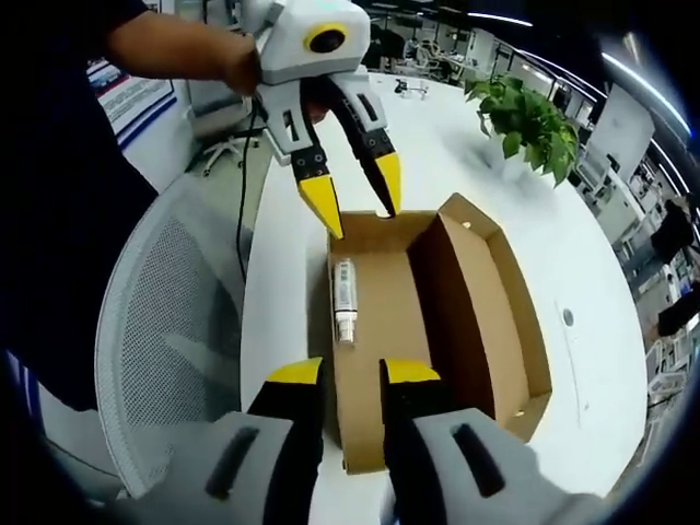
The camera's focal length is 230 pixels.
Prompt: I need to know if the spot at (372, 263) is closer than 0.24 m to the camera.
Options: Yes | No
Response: No

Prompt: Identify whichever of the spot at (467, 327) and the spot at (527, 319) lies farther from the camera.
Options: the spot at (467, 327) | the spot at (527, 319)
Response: the spot at (527, 319)

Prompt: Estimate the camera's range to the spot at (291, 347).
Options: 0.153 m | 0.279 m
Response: 0.279 m

